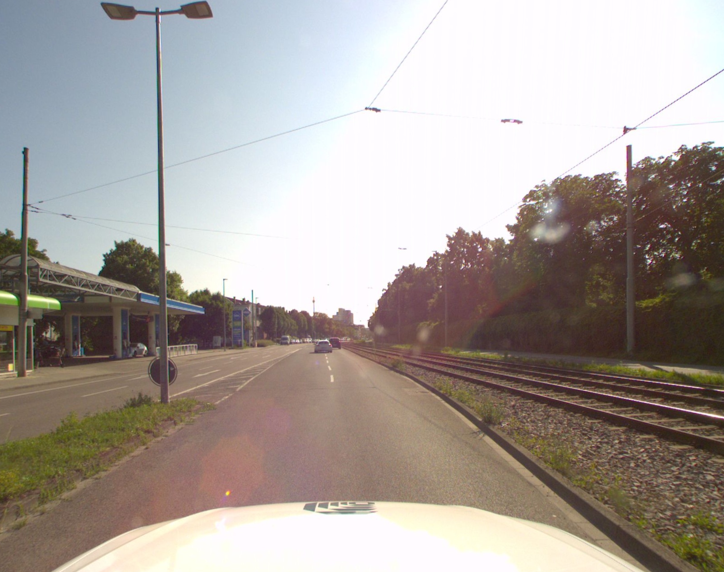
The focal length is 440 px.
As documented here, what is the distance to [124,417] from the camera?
22.9 ft

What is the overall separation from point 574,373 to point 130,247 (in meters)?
62.8

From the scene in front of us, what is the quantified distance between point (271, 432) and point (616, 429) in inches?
218

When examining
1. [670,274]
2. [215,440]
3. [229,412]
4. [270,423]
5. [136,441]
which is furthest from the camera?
[670,274]

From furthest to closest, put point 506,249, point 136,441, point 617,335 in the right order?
point 506,249 → point 617,335 → point 136,441

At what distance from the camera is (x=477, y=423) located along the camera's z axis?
746 centimetres

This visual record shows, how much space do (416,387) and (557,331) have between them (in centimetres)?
1996

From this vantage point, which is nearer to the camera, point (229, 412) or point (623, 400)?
point (229, 412)

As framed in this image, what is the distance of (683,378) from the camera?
13254mm

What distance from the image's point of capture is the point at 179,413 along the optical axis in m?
7.87

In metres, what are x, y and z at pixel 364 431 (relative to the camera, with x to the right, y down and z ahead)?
(0.02, 2.36, 6.95)

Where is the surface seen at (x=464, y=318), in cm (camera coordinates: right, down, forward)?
(1232, 403, 5405)

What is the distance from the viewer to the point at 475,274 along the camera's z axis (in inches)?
2181

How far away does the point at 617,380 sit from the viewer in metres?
14.5

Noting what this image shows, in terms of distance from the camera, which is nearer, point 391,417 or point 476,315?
point 391,417

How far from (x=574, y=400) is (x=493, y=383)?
298cm

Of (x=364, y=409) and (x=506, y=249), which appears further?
(x=506, y=249)

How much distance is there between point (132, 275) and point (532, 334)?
52118mm

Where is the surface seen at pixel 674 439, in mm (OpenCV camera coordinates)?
(4515, 2216, 6433)

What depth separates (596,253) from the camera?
3426cm

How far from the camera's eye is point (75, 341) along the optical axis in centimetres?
4500

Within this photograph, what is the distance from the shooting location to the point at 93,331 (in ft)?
222

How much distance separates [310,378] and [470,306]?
133 feet
